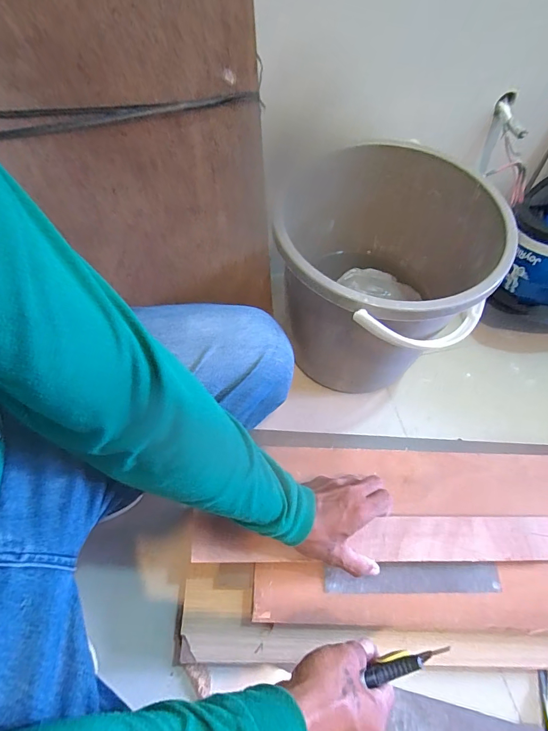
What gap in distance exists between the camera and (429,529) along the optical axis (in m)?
0.493

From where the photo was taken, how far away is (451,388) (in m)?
0.696

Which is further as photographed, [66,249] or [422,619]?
[422,619]

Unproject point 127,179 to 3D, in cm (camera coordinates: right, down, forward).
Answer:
(-14.4, -18.2, 38.6)

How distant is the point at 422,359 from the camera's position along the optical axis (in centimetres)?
72.2

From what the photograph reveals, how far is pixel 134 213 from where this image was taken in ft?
1.345

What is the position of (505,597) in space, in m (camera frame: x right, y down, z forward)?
(0.287, 0.287, 0.487)

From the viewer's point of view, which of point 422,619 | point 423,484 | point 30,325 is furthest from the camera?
point 423,484

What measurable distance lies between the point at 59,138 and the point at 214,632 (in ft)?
1.874

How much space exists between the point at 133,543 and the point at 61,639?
0.283 meters

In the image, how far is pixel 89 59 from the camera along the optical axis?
313 millimetres

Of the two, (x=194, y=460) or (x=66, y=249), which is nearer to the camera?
(x=66, y=249)

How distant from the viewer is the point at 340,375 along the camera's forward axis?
64.8 cm

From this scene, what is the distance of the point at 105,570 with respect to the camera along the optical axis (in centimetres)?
56.5

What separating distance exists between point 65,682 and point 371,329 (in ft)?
1.340

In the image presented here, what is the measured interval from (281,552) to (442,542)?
20.1 cm

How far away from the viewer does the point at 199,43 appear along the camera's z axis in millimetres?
325

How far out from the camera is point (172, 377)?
0.992 ft

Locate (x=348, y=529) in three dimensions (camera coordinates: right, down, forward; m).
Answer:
(0.083, 0.182, 0.438)

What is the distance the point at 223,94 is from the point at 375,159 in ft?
0.989

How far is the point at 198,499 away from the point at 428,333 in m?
0.349

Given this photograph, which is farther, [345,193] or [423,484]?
[345,193]

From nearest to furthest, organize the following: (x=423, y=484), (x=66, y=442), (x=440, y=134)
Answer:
1. (x=66, y=442)
2. (x=423, y=484)
3. (x=440, y=134)
